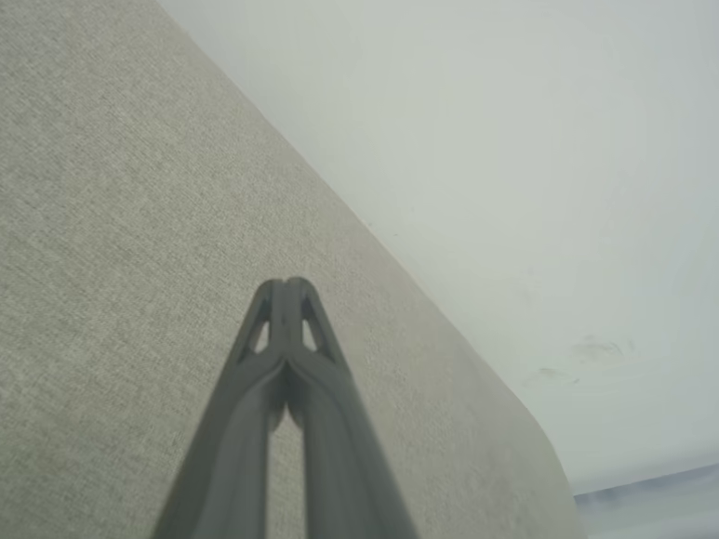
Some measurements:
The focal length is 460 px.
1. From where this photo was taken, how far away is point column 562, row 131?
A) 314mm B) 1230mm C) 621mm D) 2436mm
C
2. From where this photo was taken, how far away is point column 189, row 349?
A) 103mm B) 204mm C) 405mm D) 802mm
B
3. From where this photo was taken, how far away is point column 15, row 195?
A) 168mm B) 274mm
A
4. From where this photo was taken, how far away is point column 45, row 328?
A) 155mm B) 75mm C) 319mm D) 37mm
A
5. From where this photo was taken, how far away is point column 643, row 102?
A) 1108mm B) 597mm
B
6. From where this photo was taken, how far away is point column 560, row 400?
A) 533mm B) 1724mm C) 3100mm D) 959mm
D
